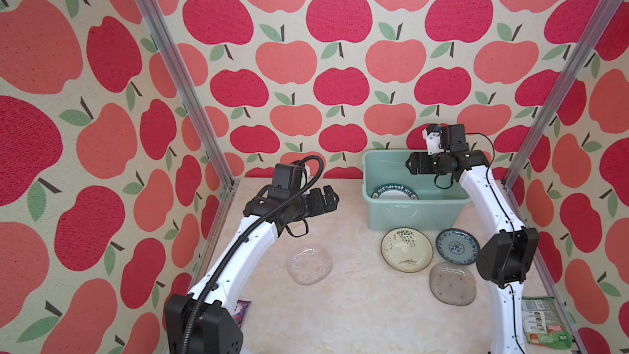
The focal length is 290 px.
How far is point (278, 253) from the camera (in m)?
1.026
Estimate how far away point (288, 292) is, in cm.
92.9
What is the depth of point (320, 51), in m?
0.888
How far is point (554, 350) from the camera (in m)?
0.816
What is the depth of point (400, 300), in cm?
91.0
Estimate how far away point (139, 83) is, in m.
0.750
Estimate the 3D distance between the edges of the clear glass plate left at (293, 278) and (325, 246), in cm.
14.9
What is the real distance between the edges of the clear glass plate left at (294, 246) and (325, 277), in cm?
15.3
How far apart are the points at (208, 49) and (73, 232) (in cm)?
61.3
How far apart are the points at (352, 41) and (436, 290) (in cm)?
80.3
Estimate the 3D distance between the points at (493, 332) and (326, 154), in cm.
83.1
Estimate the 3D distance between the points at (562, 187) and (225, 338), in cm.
105.0
